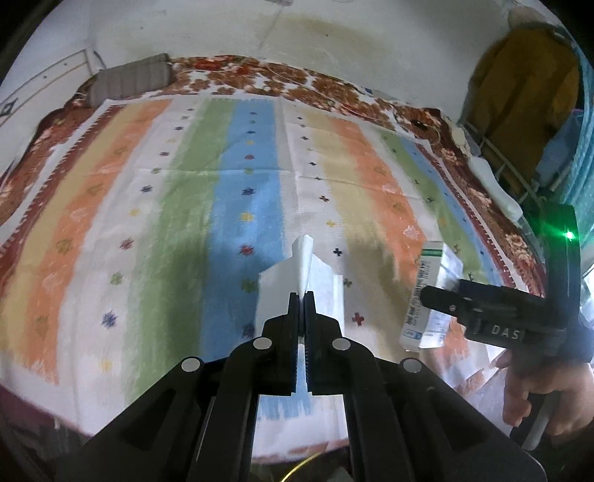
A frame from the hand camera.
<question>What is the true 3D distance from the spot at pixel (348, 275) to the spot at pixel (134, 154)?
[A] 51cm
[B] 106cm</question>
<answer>A</answer>
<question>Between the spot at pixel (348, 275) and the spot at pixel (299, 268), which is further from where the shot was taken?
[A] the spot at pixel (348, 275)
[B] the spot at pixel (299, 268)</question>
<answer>A</answer>
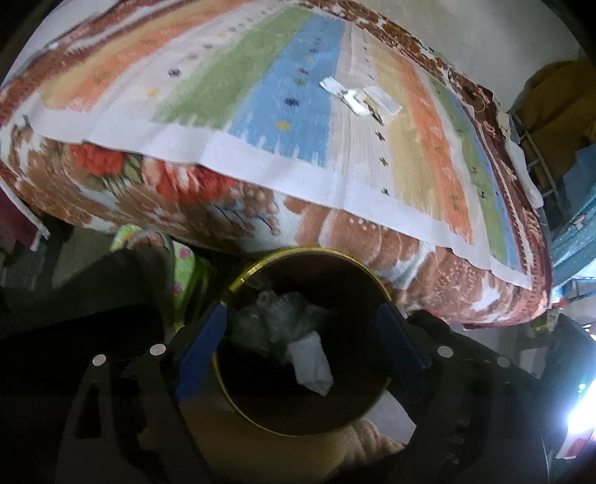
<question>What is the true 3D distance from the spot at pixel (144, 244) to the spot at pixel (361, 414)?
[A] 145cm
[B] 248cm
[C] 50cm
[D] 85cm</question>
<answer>C</answer>
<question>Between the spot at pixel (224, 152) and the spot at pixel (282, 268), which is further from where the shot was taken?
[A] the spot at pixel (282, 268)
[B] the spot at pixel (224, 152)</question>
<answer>A</answer>
